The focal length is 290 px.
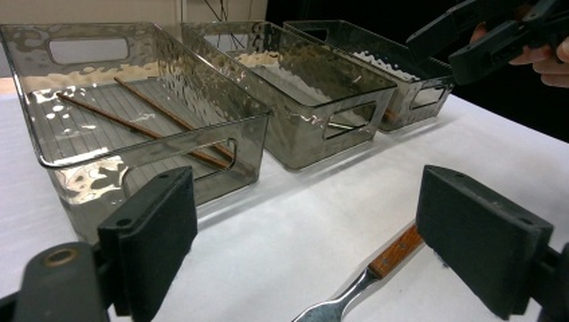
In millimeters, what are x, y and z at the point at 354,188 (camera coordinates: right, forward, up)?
(72, 298, -28)

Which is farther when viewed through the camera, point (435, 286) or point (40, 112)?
point (40, 112)

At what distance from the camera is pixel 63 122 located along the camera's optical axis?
301 millimetres

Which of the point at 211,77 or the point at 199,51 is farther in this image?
the point at 199,51

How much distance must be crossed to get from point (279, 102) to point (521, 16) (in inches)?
7.87

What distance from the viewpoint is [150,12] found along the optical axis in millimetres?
1043

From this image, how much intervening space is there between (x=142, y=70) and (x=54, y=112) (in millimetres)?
125

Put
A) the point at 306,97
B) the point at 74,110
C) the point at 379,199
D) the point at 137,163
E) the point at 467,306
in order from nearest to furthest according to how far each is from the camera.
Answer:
the point at 137,163 < the point at 467,306 < the point at 379,199 < the point at 74,110 < the point at 306,97

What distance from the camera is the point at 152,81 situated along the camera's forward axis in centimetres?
40.5

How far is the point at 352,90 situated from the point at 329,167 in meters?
0.131

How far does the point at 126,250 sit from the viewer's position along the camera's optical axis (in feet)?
0.203

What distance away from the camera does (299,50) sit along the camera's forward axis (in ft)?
1.492

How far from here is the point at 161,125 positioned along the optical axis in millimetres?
324

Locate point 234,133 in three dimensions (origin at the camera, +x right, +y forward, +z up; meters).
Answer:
(-0.038, 0.219, 0.021)

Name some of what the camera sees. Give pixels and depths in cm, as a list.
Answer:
- fork [375, 267]: 21.0 cm

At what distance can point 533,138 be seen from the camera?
47.7cm

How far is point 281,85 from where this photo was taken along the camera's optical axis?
18.52 inches
